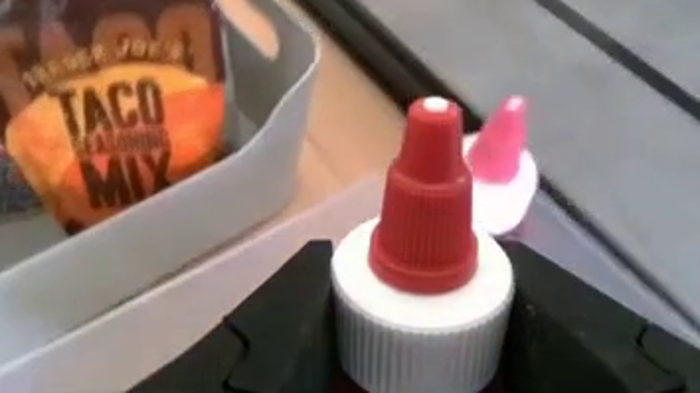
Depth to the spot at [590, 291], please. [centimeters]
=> roughly 8.4 centimeters
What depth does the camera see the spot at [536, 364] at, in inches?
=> roughly 3.3 inches
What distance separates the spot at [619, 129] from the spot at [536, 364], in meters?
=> roughly 1.598 meters
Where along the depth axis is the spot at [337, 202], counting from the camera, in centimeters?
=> roughly 21.1 centimeters
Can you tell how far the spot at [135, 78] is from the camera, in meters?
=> roughly 0.206 meters
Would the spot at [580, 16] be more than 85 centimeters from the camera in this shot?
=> yes
